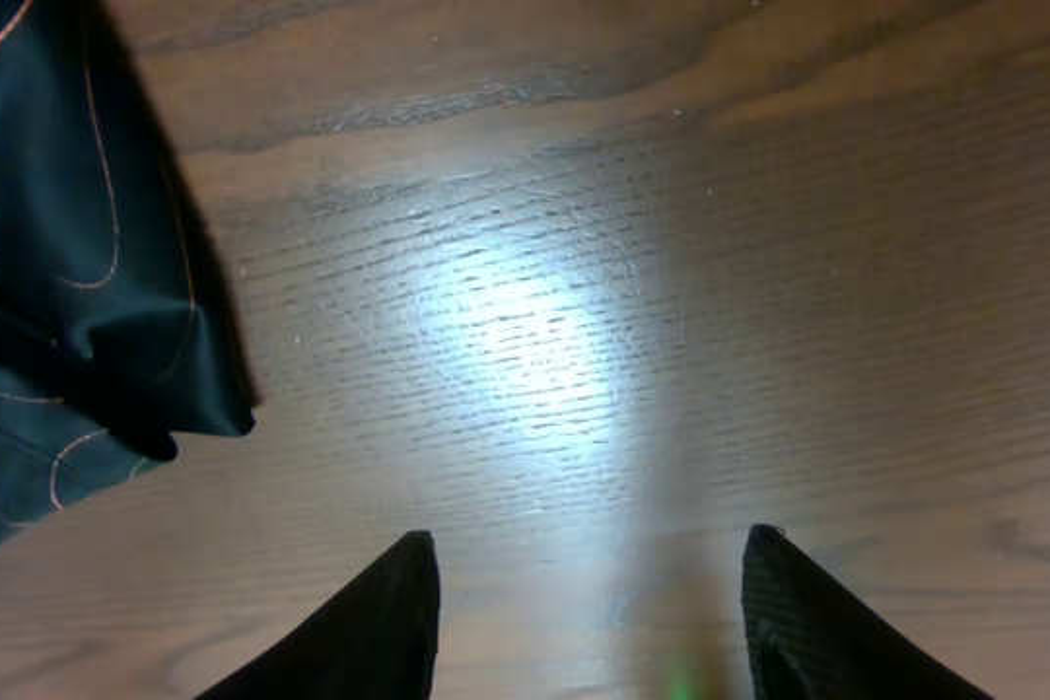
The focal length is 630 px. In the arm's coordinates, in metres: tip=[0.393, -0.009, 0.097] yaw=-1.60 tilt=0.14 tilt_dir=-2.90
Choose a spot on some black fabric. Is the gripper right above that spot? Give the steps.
Black fabric: at (107, 370)
Where the gripper would land: (576, 269)
Error right in the image ≈ -0.148 m
Error up in the image ≈ -0.032 m
Image right, in the arm's axes = (cos(yaw), sin(yaw)) = (cos(-1.60), sin(-1.60)) = (-0.029, -1.000)
Image up, in the arm's axes = (-sin(yaw), cos(yaw)) = (1.000, -0.029)
Move = error right × image right + error up × image up = -0.148 × (-0.029, -1.000) + (-0.032) × (1.000, -0.029) = (-0.028, 0.149) m
Goal = tip + move = (0.393, -0.009) + (-0.028, 0.149) = (0.365, 0.140) m
Distance to move = √((-0.028)² + 0.149²) = 0.152 m
Lined up (within 0.02 m)? 0.152 ≥ 0.02, so no
